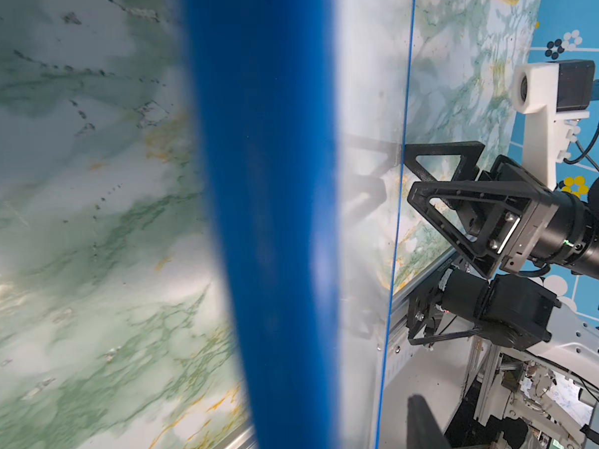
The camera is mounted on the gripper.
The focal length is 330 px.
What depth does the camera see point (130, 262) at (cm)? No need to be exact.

17 cm.

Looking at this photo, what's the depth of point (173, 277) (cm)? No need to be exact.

19 cm.

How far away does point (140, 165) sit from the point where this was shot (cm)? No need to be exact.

16 cm.

